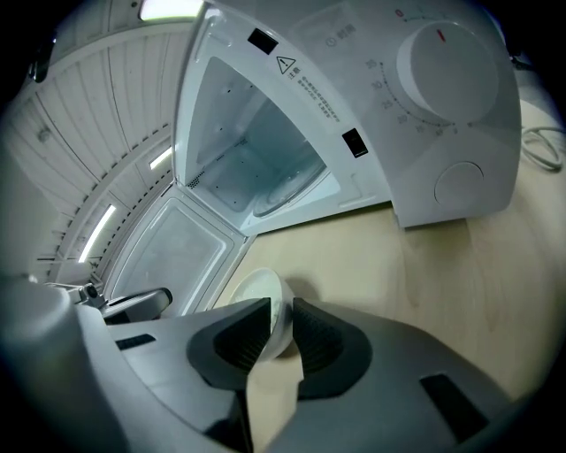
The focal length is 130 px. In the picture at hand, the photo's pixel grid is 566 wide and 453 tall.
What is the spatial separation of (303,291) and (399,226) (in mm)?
125

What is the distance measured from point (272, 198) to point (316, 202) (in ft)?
0.53

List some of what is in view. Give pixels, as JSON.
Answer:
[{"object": "white bowl", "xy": [251, 287]}]

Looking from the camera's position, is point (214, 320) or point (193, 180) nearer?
point (214, 320)

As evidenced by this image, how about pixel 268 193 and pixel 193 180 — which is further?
pixel 268 193

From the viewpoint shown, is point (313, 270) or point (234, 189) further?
point (234, 189)

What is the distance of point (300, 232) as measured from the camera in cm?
23.2

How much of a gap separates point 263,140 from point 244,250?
1.132 ft

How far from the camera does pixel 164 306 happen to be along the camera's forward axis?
117 millimetres

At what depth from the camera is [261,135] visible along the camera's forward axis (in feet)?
1.18

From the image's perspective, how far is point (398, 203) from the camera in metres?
0.08

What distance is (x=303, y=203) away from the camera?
0.18 meters

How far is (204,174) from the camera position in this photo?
30.4cm

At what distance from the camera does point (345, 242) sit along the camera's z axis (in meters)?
0.15

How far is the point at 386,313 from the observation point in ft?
0.25

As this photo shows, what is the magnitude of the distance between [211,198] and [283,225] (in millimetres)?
206

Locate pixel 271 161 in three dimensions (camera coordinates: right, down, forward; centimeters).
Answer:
(-3.0, -24.7, 43.1)

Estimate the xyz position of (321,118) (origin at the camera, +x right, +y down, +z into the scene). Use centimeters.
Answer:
(3.1, -8.6, 8.1)
